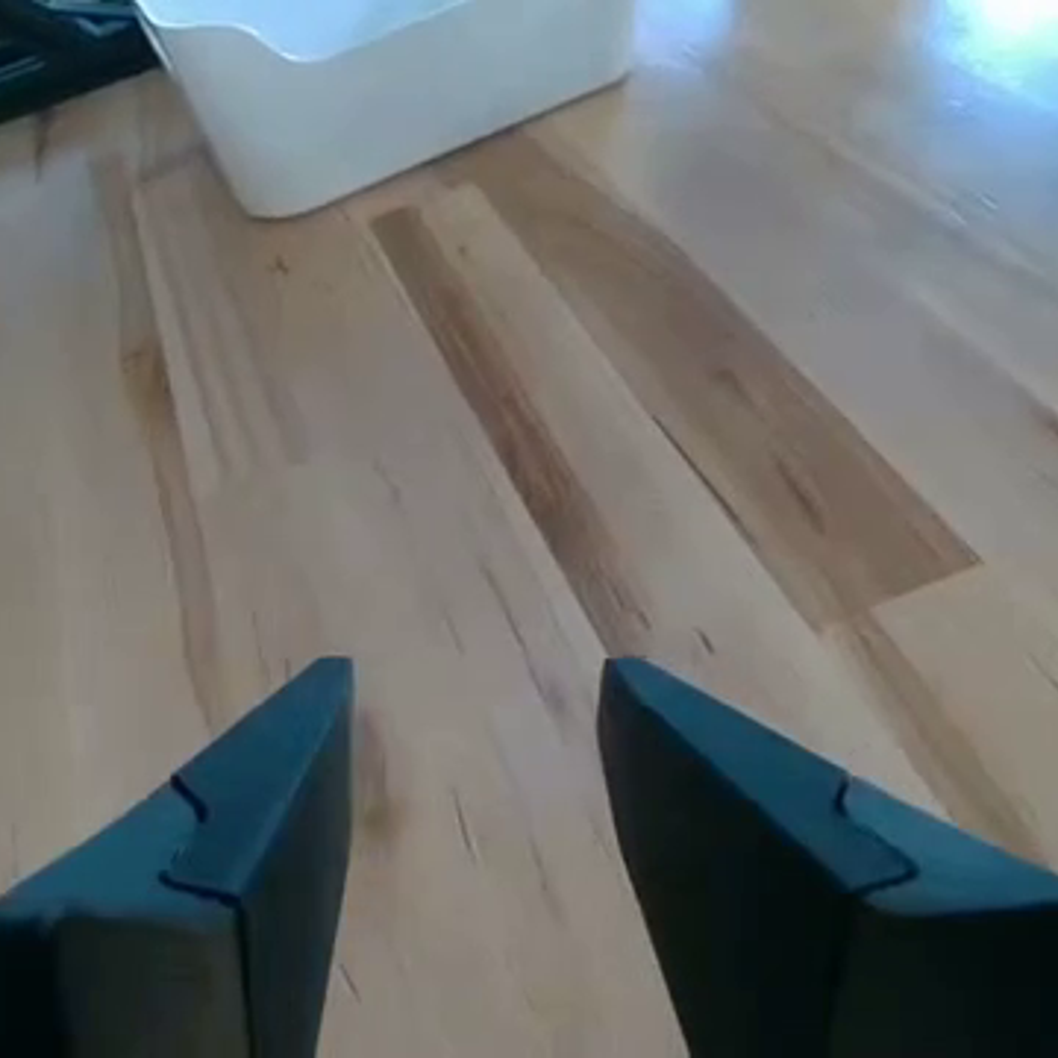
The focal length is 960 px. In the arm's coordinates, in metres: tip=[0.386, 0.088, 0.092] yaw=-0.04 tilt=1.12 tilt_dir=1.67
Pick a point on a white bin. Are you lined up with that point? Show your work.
White bin: pixel (412, 72)
Spot straight below the gripper: (603, 979)
Error right in the picture ≈ -0.020 m
Error up in the picture ≈ 0.308 m
Picture right, in the arm's axes = (cos(yaw), sin(yaw)) = (cos(-0.04), sin(-0.04)) = (0.999, -0.040)
Picture up, in the arm's axes = (-sin(yaw), cos(yaw)) = (0.040, 0.999)
Move = error right × picture right + error up × picture up = -0.020 × (0.999, -0.040) + 0.308 × (0.040, 0.999) = (-0.008, 0.308) m
New position = tip + move = (0.386, 0.088) + (-0.008, 0.308) = (0.378, 0.396) m
Distance to move = √((-0.008)² + 0.308²) = 0.308 m
Lined up (within 0.02 m)? 0.308 ≥ 0.02, so no
